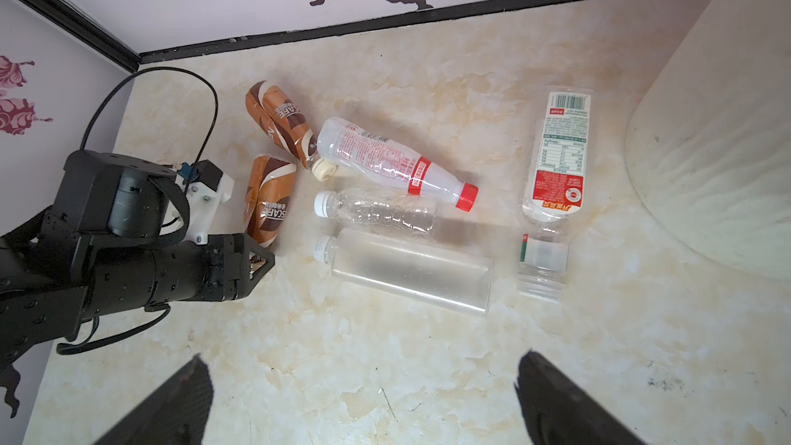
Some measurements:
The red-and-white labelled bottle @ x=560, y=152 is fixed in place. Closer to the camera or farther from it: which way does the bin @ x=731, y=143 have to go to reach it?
farther
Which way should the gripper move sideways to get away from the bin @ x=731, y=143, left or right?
left
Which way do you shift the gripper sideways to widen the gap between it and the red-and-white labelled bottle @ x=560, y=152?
left
